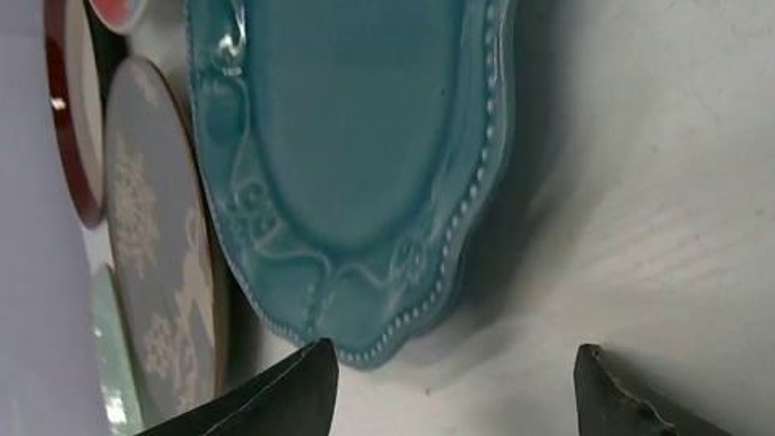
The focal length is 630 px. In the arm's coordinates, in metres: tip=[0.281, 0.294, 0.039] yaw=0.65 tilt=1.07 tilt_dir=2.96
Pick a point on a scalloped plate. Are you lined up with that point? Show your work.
Scalloped plate: pixel (347, 16)
Spot straight below the gripper: (526, 346)
Error right in the image ≈ -0.072 m
Error up in the image ≈ 0.091 m
Image right, in the arm's axes = (cos(yaw), sin(yaw)) = (cos(0.65), sin(0.65)) = (0.796, 0.605)
Image up, in the arm's axes = (-sin(yaw), cos(yaw)) = (-0.605, 0.796)
Move = error right × image right + error up × image up = -0.072 × (0.796, 0.605) + 0.091 × (-0.605, 0.796) = (-0.112, 0.029) m
New position = tip + move = (0.281, 0.294) + (-0.112, 0.029) = (0.169, 0.323) m
Length of the move = √((-0.112)² + 0.029²) = 0.116 m
Lined up (within 0.02 m)? 0.116 ≥ 0.02, so no
